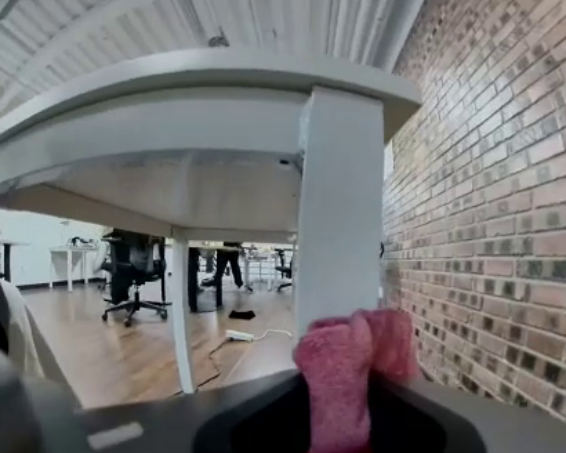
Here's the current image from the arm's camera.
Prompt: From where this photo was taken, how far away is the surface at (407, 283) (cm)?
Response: 105.0 centimetres

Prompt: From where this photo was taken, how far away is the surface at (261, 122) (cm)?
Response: 13.6 centimetres

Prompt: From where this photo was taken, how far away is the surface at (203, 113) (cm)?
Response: 13.8 centimetres

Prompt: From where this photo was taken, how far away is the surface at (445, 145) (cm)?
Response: 76.7 centimetres

